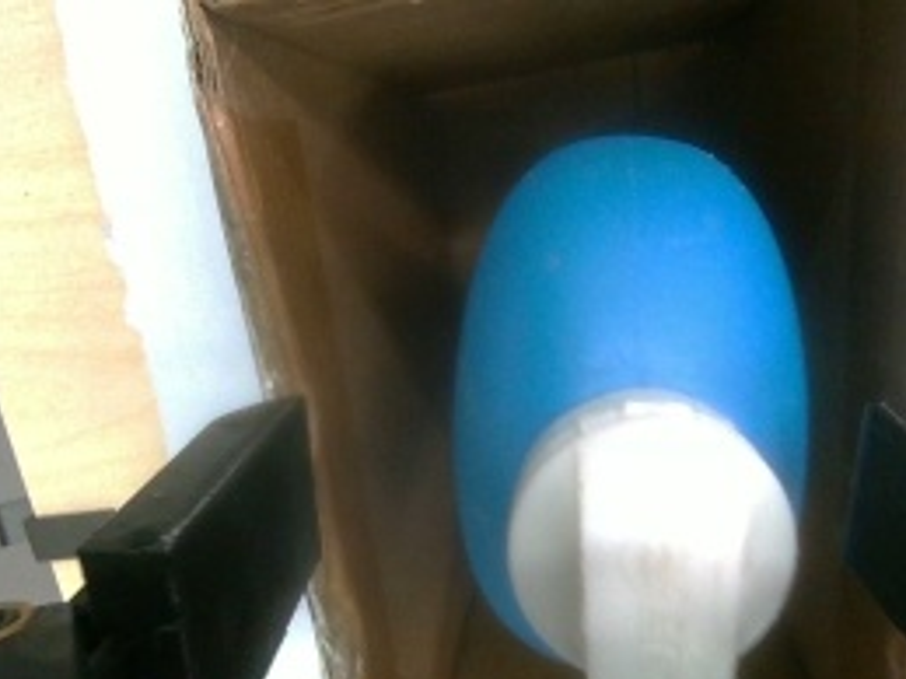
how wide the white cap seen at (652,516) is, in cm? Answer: 2.8 cm or so.
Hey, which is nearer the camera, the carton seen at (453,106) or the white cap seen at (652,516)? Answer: the white cap
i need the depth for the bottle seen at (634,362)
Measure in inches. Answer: Estimated at 3.2 in.
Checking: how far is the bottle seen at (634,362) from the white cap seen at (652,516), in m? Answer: About 0.017 m.
